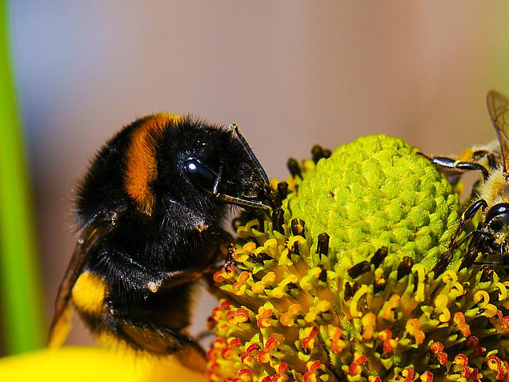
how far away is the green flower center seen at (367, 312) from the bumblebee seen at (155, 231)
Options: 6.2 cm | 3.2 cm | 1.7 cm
1.7 cm
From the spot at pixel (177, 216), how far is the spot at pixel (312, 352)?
1.4 cm
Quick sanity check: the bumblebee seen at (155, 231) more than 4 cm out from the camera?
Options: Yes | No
Yes
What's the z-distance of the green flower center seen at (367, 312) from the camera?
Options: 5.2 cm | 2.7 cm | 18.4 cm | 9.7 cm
9.7 cm
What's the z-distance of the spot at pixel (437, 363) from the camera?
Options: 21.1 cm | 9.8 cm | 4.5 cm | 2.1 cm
9.8 cm
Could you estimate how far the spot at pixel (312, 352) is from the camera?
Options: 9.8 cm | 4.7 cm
9.8 cm
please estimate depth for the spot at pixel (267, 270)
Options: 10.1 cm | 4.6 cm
10.1 cm
